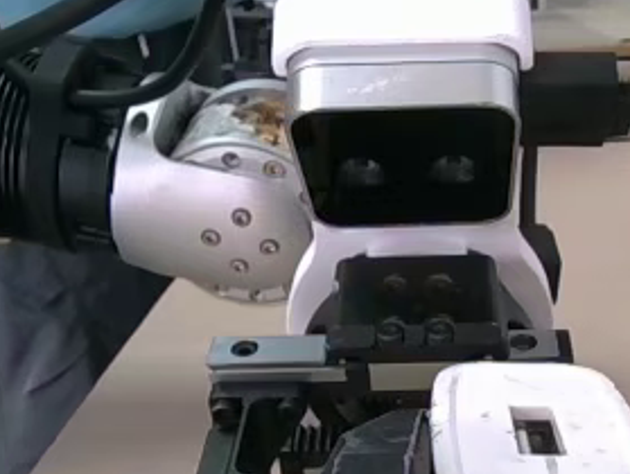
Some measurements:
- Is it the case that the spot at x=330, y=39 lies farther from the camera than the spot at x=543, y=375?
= Yes.
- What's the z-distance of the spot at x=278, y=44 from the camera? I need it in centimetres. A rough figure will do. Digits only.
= 15
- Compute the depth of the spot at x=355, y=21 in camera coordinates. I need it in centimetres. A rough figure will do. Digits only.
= 15
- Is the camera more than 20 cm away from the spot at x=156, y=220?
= Yes.
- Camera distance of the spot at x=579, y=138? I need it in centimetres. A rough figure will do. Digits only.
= 17
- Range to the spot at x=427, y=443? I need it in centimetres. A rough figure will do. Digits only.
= 9
